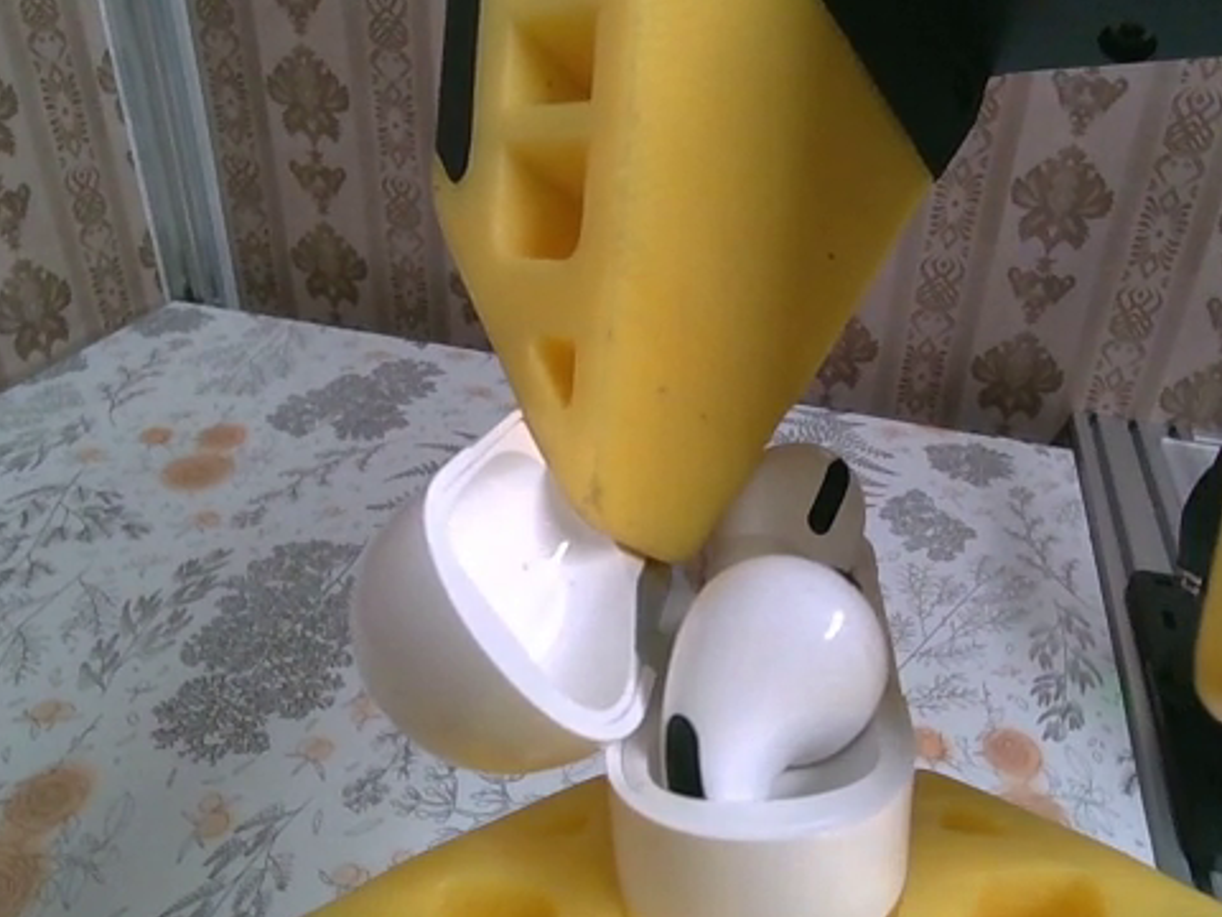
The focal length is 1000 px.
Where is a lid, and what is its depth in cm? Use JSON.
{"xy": [492, 617], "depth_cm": 5.9}
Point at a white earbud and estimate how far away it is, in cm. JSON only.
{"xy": [780, 655], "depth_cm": 6.6}
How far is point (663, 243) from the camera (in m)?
0.080
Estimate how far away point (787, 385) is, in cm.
9.9
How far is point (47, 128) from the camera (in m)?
0.685
